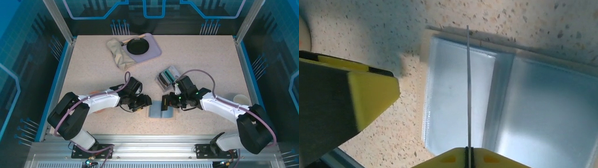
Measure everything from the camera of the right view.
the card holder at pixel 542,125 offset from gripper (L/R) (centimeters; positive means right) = +5
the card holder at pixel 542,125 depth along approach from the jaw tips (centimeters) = 5
